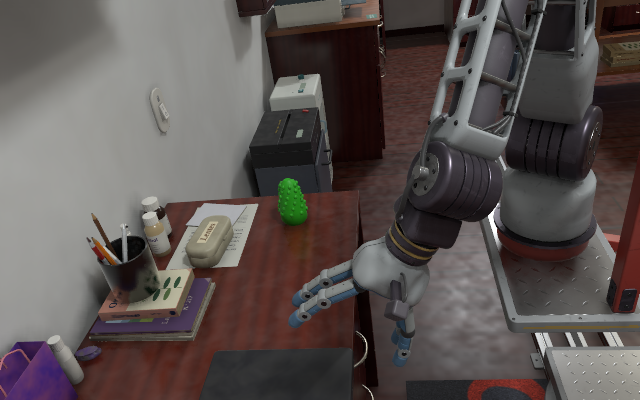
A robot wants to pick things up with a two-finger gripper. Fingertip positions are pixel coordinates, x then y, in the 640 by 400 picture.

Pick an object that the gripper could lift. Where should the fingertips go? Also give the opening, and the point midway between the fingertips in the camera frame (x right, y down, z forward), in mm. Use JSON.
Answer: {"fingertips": [[272, 190], [306, 192]], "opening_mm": 85, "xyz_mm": [-71, -19, 1177]}

